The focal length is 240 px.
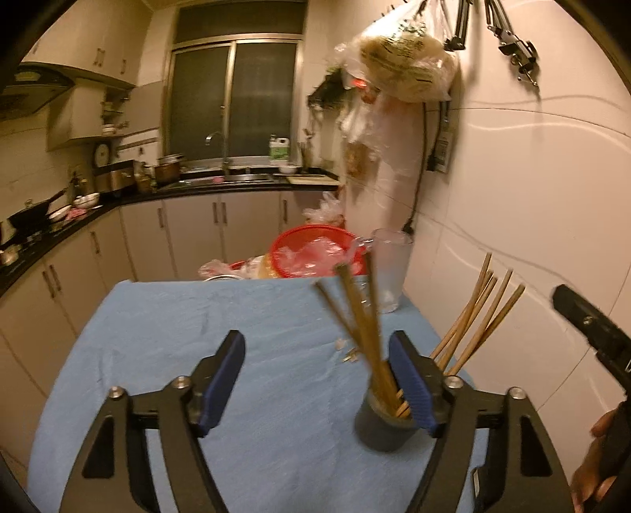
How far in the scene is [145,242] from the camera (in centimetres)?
129.7

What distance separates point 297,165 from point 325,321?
1.605m

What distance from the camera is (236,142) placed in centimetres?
167.7

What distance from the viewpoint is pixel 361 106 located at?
74.4 cm

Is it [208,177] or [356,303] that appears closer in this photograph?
[356,303]

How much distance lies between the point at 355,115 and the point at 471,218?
2.062ft

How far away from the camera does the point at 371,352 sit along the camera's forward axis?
182 mm

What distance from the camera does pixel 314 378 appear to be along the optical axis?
0.319 m

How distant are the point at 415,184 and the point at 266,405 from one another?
2.146ft

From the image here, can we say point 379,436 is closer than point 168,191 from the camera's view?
Yes

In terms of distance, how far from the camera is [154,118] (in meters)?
1.321

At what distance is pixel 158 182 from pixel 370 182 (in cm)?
147.1

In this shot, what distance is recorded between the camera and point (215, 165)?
171.5 centimetres

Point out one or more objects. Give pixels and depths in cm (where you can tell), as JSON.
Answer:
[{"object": "wall", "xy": [532, 197]}, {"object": "blue cloth-covered table", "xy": [189, 328], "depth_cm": 37.8}, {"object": "dark round cup", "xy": [385, 424], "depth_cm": 18.5}, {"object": "brown wooden chopsticks", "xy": [361, 328], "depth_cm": 17.4}, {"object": "red basket", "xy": [316, 255], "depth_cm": 75.3}, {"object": "frosted glass mug", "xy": [391, 272]}]

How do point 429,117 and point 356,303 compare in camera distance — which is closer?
point 356,303

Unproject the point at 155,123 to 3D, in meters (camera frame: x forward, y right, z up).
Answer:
(1.348, -1.262, 1.171)

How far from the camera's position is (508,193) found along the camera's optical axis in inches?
12.61

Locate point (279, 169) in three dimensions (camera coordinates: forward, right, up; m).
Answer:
(1.683, -0.266, 0.753)
